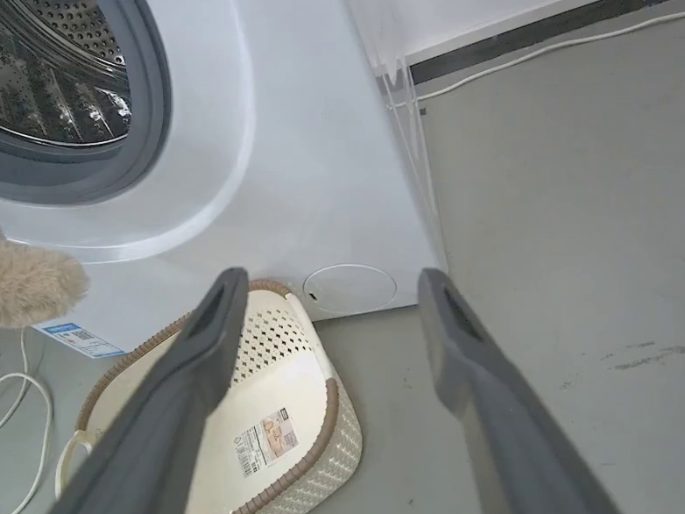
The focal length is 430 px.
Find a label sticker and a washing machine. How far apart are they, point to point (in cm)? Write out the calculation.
Label sticker: at (265, 442), depth ≈ 60.0 cm
Washing machine: at (176, 74), depth ≈ 35.7 cm
Difference in the image plane ≈ 39.6 cm
Depth difference = 60.0 - 35.7 = 24.3 cm
Total distance = √(difference in the image plane² + depth difference²) = √(39.6² + 24.3²) = 46.5 cm
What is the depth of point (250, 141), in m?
0.385
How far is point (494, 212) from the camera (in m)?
0.660
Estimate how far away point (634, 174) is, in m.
0.593
